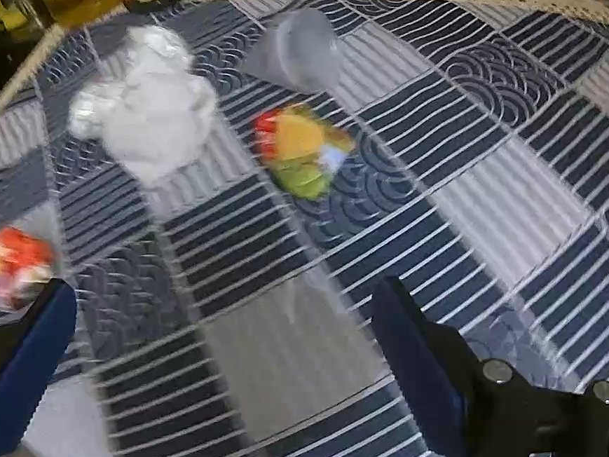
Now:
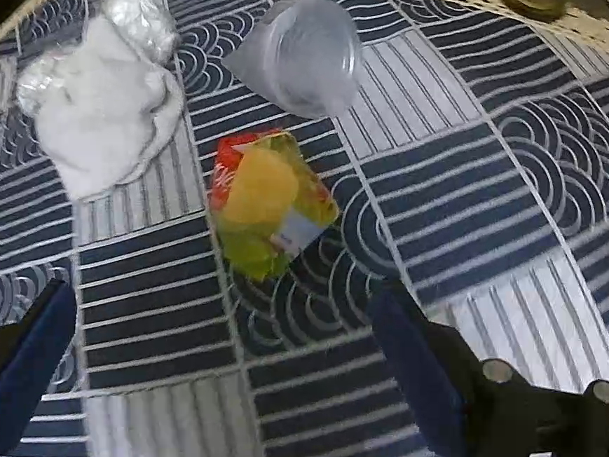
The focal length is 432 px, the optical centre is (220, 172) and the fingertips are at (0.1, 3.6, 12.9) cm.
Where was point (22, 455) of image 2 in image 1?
[147, 399]
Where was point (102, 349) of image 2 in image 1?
[204, 285]
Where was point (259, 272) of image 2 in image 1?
[312, 192]
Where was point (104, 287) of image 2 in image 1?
[191, 243]
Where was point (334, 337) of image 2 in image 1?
[377, 221]
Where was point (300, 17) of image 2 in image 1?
[295, 23]
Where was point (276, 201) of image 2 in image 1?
[312, 141]
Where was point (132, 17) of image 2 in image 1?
[160, 44]
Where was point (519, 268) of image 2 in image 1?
[485, 153]
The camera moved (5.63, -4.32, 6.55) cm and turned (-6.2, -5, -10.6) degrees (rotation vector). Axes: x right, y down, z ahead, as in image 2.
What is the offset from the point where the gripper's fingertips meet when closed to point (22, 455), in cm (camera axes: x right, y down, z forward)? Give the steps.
Same point in image 1: (147, 399)
Lens distortion: too large to triangulate
Depth by eye ≈ 15.8 cm
Right of the camera ≈ -9.5 cm
Down from the camera ≈ 13.6 cm
Offset = (right, down, depth) - fingertips = (-9.5, 13.6, 15.8) - (0.1, 3.6, 12.9) = (-9.6, 10.0, 2.9) cm
Between the fingers? no
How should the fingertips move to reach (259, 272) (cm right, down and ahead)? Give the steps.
Same point in image 1: (312, 192)
Lens distortion: small
With the camera's turn undone = (312, 192) rotated by (6.2, 5, 10.6) degrees = (351, 166)
Disparity in y = 166 - 272 = -106 px
Pixels from centre = 166 - 172 = -6 px
Depth = (focal length * move down - pixels from centre * move ahead) / disparity = (432 * (-4.32) - (-6) * 6.55) / (-106) = (-1866.24 - (-39.3)) / (-106) = -1826.94 / (-106) = 17.2 cm
Right of the camera = (x - centre x) * depth / focal length = (259 - 220) * 17.2 / 432 = 1.6 cm
Down from the camera = (y - centre y) * depth / focal length = (272 - 172) * 17.2 / 432 = 4.0 cm
Offset = (right, down, depth) - fingertips = (1.6, 4.0, 17.2) - (0.1, 3.6, 12.9) = (1.5, 0.4, 4.3) cm
Between the fingers? no
